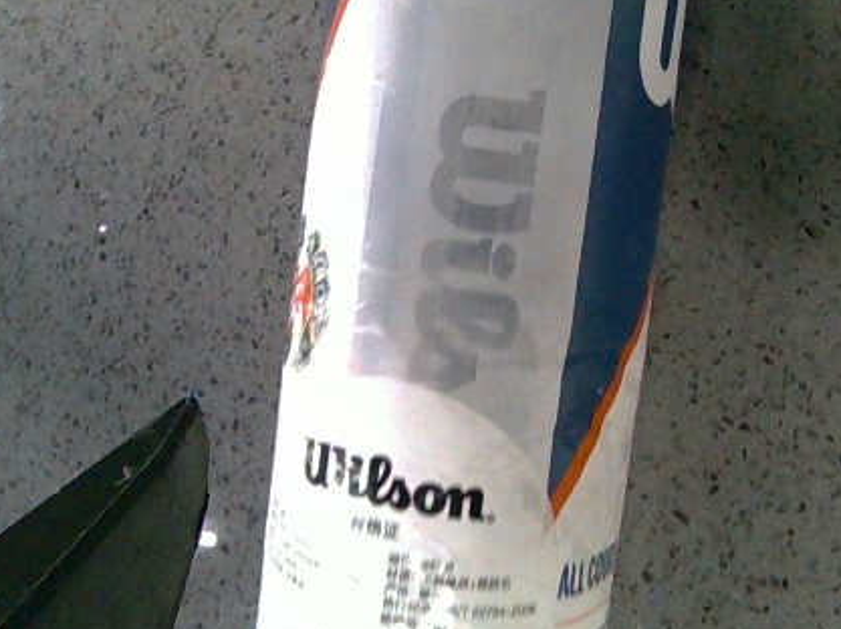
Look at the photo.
The remaining forward travel before the fingers are even with the can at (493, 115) is 4.0 cm.
Depth aside, aligning with the can needs a move of 0.3 cm to the left and 2.6 cm up.
